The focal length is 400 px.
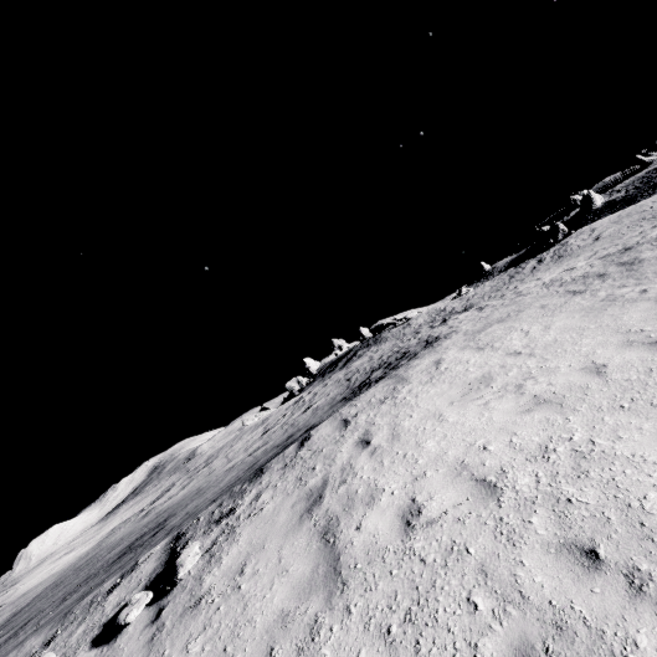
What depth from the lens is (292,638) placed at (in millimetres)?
4299

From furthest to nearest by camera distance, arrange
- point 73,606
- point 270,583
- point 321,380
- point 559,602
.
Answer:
point 321,380
point 73,606
point 270,583
point 559,602

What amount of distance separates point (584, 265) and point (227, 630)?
19.3 meters

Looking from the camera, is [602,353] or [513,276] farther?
[513,276]

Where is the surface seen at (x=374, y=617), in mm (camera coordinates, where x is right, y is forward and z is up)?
(475, 4020, -2946)

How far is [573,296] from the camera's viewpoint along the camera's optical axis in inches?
454

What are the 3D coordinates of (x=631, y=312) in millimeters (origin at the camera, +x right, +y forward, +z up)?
(6346, 8088, 321)

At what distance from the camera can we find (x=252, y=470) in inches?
442

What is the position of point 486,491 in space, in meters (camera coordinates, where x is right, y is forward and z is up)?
(1.95, 4.83, -2.01)

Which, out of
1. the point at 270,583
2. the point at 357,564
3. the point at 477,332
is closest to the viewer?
the point at 357,564

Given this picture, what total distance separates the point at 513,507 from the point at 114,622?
5893mm

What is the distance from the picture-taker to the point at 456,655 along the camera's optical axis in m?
3.31

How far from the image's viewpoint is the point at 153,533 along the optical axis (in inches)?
458

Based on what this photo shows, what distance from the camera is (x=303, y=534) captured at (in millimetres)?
5882

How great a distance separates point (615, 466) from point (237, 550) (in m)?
5.46

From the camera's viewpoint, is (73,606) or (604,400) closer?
(604,400)

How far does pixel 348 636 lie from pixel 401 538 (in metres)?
1.21

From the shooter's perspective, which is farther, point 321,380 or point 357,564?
point 321,380

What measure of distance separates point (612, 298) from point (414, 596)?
8901 mm

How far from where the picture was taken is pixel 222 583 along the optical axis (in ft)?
19.1

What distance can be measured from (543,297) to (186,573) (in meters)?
13.2

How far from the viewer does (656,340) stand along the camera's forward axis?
648cm

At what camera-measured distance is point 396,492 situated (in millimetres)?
5682
